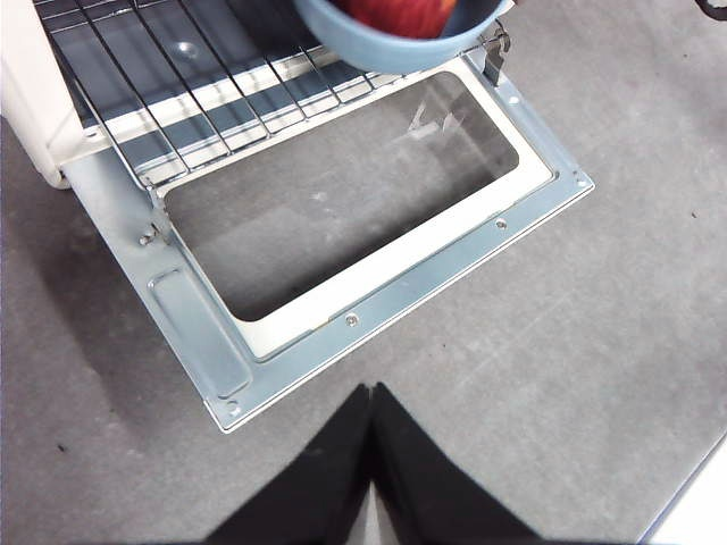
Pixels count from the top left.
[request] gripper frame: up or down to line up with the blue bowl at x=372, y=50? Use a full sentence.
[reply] For pointing at the blue bowl at x=372, y=50, the required vertical shift in the gripper frame is up.
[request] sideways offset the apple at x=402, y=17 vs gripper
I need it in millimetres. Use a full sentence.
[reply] The side offset from the fingertips to the apple at x=402, y=17 works out to 15 millimetres to the right.
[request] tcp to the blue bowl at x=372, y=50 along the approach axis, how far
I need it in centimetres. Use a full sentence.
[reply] The forward offset of the blue bowl at x=372, y=50 from the gripper's fingertips along the tool axis is 17.3 centimetres.
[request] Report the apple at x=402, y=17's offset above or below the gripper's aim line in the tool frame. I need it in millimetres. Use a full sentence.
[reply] The gripper's vertical error to the apple at x=402, y=17, expressed in its own frame, is 101 millimetres up.
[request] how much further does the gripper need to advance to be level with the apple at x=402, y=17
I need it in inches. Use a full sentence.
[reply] In the gripper's forward direction, the gap from the tips to the apple at x=402, y=17 measures 7.6 inches.
